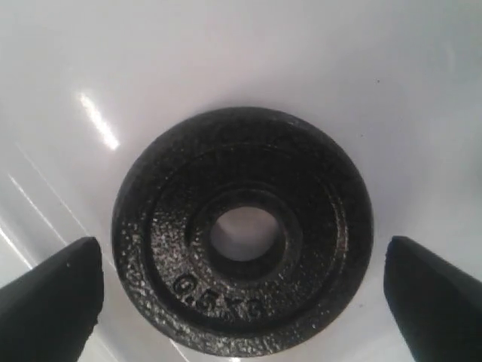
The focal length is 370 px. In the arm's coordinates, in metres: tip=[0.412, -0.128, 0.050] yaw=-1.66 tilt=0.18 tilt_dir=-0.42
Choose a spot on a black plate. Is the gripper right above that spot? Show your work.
Black plate: pixel (242, 230)
Going straight down, the gripper lands at: (240, 234)
Gap right in the image ~ 0.001 m
Gap up in the image ~ 0.001 m
Image right, in the arm's axes = (cos(yaw), sin(yaw)) = (cos(-1.66), sin(-1.66)) = (-0.089, -0.996)
Image up, in the arm's axes = (-sin(yaw), cos(yaw)) = (0.996, -0.089)
Move = gap right * image right + gap up * image up = 0.001 * (-0.089, -0.996) + 0.001 * (0.996, -0.089) = (0.001, -0.001) m
New position = tip + move = (0.412, -0.128) + (0.001, -0.001) = (0.413, -0.129) m
Length of the move = sqrt(0.001**2 + (-0.001)**2) = 0.001 m
Lined up (within 0.02 m)? 0.001 < 0.02, so yes
